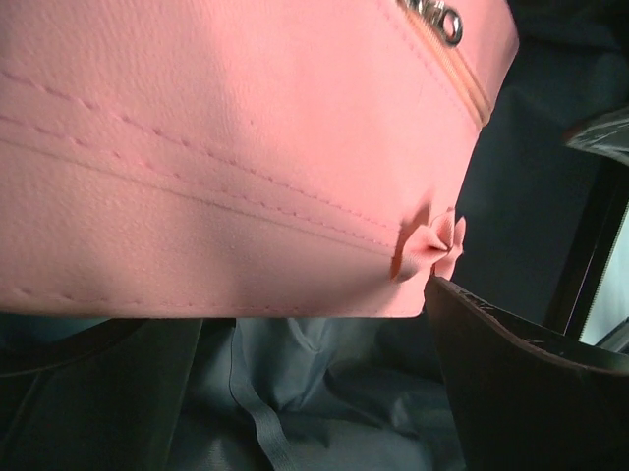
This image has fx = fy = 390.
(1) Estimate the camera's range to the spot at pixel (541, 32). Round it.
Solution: From the viewpoint of this photo, the spot at pixel (541, 32) is 31cm away.
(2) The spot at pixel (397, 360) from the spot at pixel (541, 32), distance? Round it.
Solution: The spot at pixel (541, 32) lies at a distance from the spot at pixel (397, 360) of about 29cm.
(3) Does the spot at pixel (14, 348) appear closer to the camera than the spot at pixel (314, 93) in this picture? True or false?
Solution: False
